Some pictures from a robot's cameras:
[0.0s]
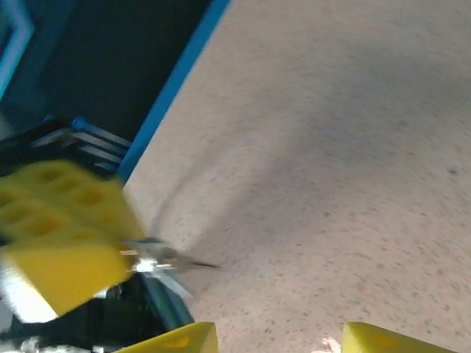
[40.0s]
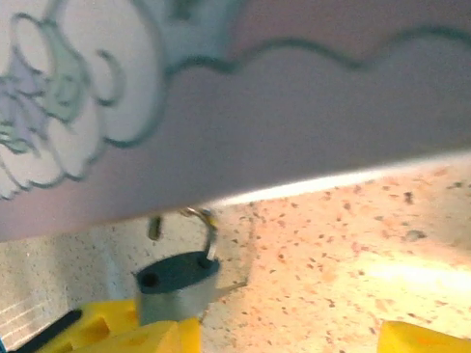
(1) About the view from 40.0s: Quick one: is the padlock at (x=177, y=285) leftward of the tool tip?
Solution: Yes
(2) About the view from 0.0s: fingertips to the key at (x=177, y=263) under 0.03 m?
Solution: No
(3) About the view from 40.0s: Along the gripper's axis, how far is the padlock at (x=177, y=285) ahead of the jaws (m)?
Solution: About 0.020 m
